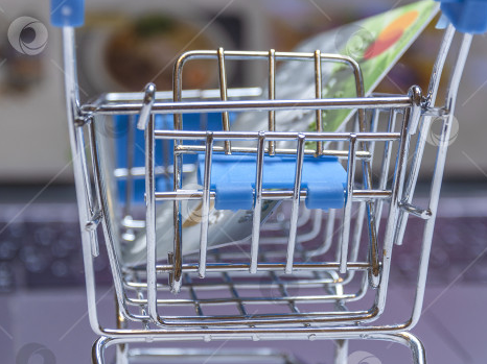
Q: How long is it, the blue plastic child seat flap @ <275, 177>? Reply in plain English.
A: I make the blue plastic child seat flap @ <275, 177> about 2.8 cm.
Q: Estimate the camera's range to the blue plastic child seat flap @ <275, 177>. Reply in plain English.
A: Approximately 21.6 cm.
